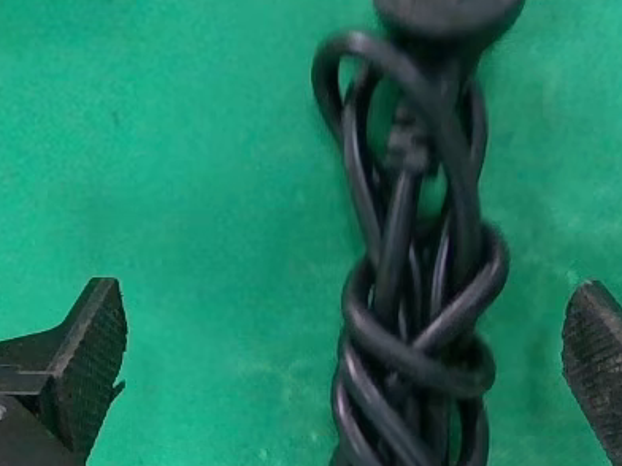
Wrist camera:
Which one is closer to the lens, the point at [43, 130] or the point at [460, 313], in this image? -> The point at [460, 313].
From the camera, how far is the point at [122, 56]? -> 19.6 cm.
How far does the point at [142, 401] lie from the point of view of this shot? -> 19.3 cm.
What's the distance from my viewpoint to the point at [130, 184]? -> 19.5 cm.
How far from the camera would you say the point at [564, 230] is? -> 17.4 cm.
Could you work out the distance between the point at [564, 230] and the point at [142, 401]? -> 12.3 cm.
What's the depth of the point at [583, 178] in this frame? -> 17.4 cm.
